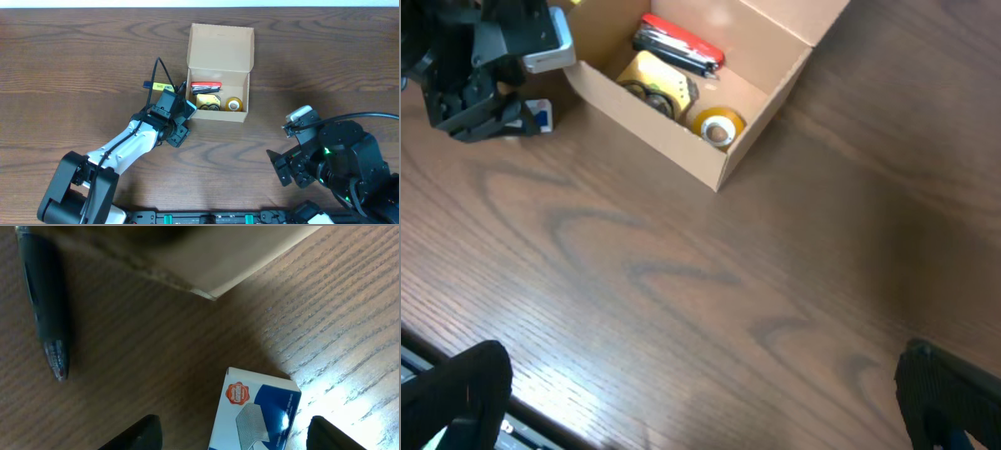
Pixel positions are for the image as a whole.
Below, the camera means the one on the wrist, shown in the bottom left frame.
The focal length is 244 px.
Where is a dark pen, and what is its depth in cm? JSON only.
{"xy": [43, 294], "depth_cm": 9.3}
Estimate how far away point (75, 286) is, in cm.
10.2
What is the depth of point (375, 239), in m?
0.101
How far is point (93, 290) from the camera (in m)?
0.102
